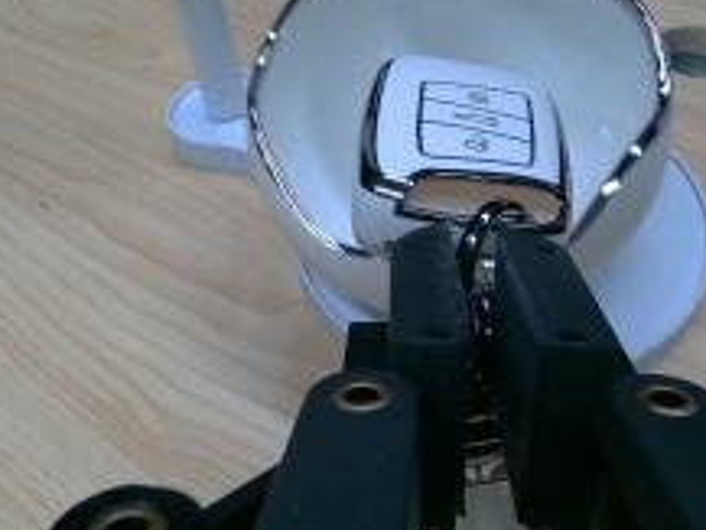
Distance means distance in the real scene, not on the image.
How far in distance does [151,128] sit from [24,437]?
16.9 centimetres

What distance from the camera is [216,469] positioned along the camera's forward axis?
24.0 centimetres

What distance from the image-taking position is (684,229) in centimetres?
26.8

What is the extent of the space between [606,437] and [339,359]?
0.194 meters

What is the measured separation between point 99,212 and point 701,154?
0.275 m

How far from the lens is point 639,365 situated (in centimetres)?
23.7

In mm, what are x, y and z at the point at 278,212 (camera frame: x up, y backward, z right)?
(16, -220, -22)

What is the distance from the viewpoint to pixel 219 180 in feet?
1.095

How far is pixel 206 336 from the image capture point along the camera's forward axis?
0.276 metres

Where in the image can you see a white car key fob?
(466,131)

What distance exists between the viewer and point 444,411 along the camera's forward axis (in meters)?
0.080

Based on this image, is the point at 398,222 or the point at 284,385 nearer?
the point at 398,222

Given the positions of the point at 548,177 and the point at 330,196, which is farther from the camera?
the point at 330,196

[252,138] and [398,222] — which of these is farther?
[252,138]

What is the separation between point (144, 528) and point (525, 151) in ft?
0.344

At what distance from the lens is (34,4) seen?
1.502ft

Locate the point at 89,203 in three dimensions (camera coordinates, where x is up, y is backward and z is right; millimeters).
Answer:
(28, -333, -119)

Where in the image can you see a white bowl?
(281,167)

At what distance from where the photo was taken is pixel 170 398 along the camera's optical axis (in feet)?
0.853
